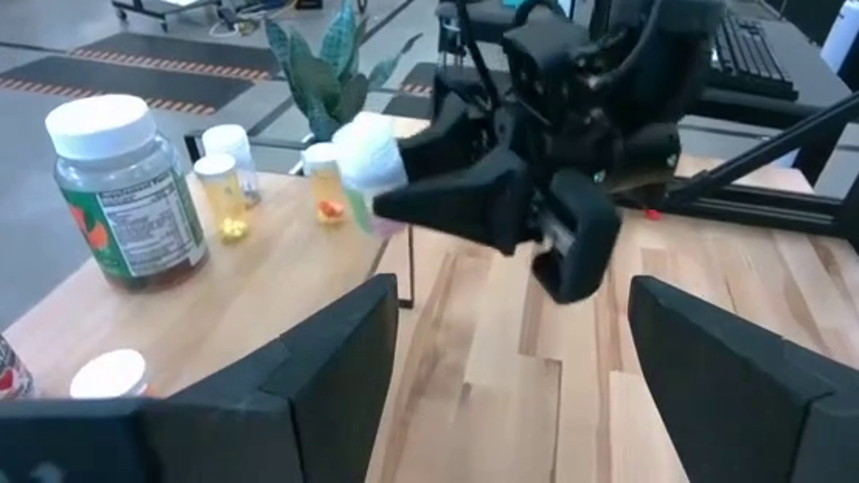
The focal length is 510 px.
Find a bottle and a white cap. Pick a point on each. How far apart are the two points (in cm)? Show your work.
Bottle: pixel (118, 174), depth ≈ 27.9 cm
White cap: pixel (101, 126), depth ≈ 27.1 cm
Difference across the image ≈ 2.6 cm
Depth difference = 27.9 - 27.1 = 0.8 cm
Straight-line distance = √(difference across the image² + depth difference²) = √(2.6² + 0.8²) = 2.7 cm
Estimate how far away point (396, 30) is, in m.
3.770
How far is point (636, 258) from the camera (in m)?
0.601
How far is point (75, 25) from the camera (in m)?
3.590
